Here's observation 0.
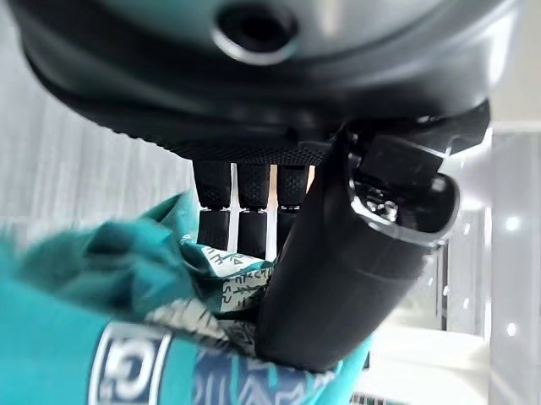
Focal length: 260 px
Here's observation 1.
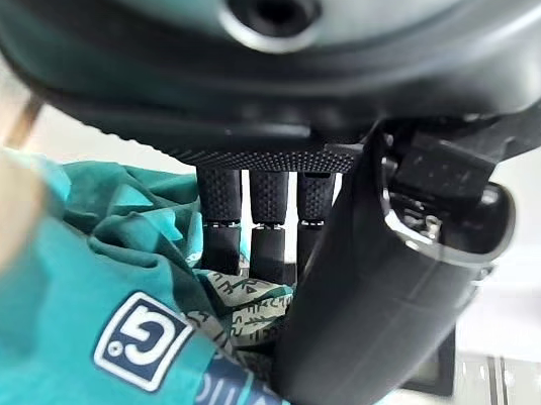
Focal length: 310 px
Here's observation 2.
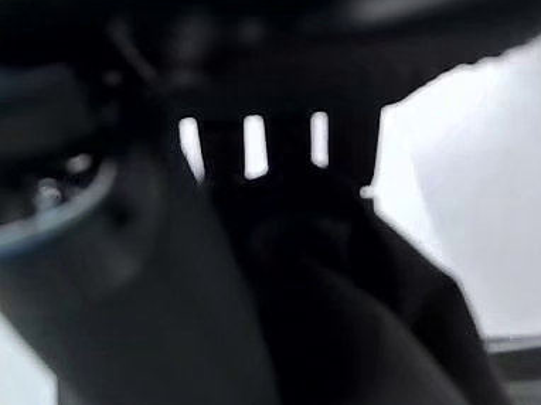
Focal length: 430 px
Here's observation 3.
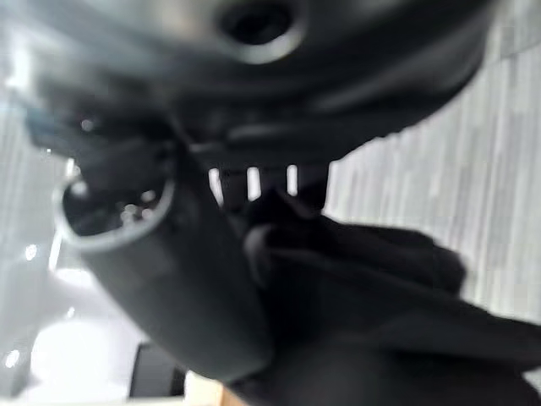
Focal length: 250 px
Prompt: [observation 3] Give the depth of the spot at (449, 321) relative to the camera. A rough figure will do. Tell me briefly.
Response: 84mm.

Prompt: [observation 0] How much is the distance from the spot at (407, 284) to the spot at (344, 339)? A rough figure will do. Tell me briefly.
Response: About 24mm apart.

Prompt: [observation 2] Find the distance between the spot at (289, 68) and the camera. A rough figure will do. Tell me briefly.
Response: 68mm from the camera.

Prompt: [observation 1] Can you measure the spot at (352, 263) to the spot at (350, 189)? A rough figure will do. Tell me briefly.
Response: approx 19mm

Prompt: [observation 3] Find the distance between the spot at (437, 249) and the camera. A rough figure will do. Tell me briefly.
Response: It's 117mm away.

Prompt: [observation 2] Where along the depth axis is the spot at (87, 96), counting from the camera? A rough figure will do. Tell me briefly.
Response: The depth is 63mm.

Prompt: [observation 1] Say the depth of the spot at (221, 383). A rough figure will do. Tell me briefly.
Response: Its depth is about 88mm.

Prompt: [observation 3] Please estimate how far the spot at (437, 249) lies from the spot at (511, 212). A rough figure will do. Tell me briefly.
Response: About 788mm apart.

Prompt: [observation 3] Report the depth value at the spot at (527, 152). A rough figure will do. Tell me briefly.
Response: The camera is 651mm from the spot at (527, 152).

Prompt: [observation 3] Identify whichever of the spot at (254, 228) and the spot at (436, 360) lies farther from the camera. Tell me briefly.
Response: The spot at (254, 228), by depth.

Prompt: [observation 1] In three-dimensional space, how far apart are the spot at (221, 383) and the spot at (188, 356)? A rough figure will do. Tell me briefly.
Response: They're about 13mm apart.

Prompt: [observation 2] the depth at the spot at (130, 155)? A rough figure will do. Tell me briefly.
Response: 66mm from the camera.

